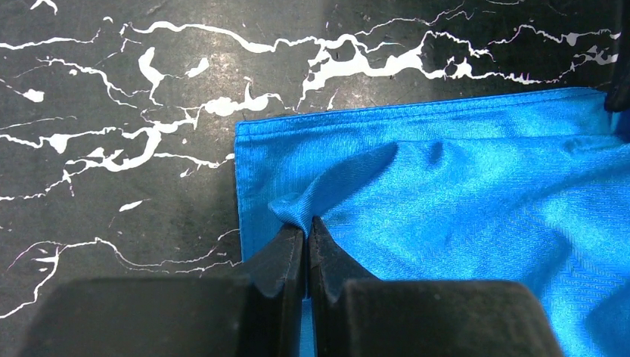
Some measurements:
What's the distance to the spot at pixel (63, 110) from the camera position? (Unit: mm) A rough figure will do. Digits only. 137
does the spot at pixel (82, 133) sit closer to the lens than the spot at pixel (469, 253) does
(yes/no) Yes
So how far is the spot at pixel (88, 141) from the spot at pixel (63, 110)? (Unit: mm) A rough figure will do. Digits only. 16
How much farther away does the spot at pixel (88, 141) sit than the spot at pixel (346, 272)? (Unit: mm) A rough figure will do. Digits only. 58
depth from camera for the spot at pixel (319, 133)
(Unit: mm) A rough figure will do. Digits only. 160
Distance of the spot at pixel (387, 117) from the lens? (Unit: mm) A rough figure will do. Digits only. 165
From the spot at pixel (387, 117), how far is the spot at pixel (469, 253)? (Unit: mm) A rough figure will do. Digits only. 86
